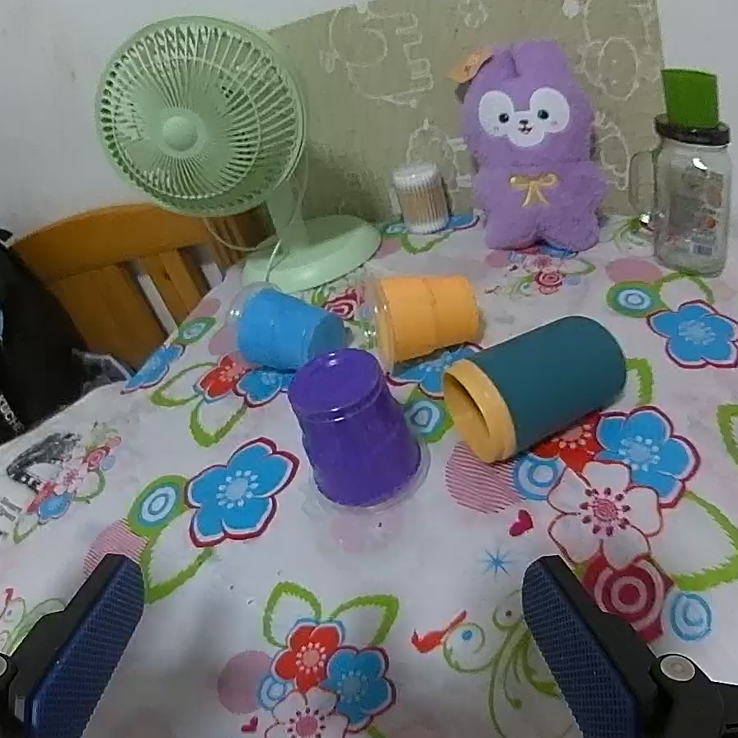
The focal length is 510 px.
[request] Looking at the picture, what's the actual width of the purple cup near column 354, row 435? Use a full sentence.
[reply] Side to side, the width of the purple cup near column 354, row 435 is about 2.3 inches.
[request] Which one is deeper in the image, the green fan near column 204, row 122 or the purple cup near column 354, row 435? Use a full sentence.
[reply] In terms of distance to the camera, between the purple cup near column 354, row 435 and the green fan near column 204, row 122 the larger belongs to the green fan.
[request] Range to the teal cup near column 542, row 386? Use a full sentence.
[reply] From the lens, the teal cup near column 542, row 386 is about 10.6 inches away.
[request] What's the range from the camera to the blue cup near column 284, row 332? Use a full sentence.
[reply] The range from the camera to the blue cup near column 284, row 332 is 15.5 inches.
